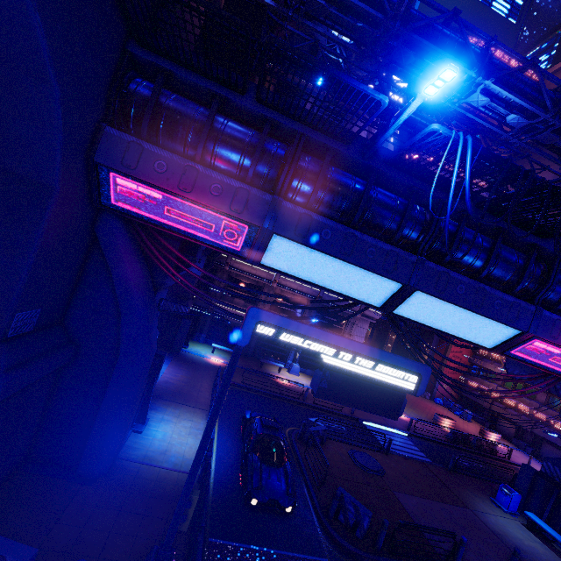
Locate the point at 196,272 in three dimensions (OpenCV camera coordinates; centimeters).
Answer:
(-702, -70, 2353)

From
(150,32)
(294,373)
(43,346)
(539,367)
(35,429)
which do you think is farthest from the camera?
(294,373)

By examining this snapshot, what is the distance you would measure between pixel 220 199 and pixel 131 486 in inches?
386

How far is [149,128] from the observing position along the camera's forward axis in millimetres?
7699

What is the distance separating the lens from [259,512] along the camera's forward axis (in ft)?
34.1

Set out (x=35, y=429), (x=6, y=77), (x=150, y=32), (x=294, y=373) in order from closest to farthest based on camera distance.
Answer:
1. (x=6, y=77)
2. (x=150, y=32)
3. (x=35, y=429)
4. (x=294, y=373)

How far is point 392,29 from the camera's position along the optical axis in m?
13.4

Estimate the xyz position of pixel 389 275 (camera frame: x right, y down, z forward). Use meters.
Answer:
(3.45, -0.15, 8.88)

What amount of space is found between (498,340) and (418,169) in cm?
712

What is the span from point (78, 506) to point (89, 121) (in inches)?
415

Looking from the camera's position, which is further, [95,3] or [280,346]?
[280,346]

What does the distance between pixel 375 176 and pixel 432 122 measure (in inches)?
755

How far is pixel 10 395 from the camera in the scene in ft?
21.1

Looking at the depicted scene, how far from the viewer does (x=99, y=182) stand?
25.6 ft

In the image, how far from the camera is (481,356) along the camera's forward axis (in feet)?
129

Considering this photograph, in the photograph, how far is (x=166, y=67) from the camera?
7.33 meters

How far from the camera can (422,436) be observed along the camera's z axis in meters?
24.1

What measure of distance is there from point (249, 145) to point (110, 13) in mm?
3989

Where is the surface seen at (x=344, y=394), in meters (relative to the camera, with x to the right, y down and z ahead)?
(1.67, 2.94, 7.27)

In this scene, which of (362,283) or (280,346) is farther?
(280,346)

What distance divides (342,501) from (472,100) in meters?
21.2

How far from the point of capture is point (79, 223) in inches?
313

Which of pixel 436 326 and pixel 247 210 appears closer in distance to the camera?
pixel 247 210
